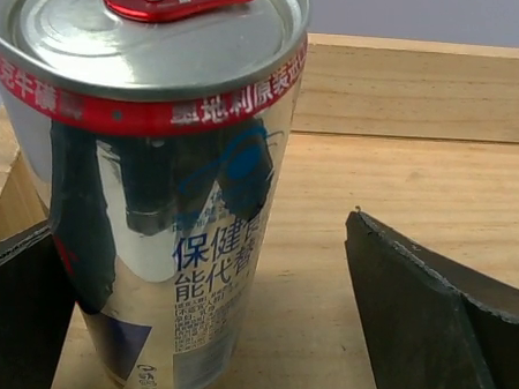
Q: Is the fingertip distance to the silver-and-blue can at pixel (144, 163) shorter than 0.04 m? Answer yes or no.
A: no
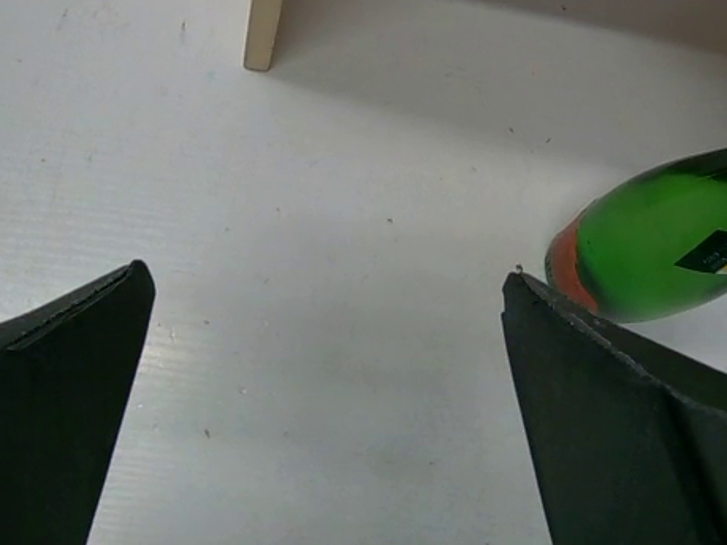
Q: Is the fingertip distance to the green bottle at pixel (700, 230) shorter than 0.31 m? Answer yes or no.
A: yes
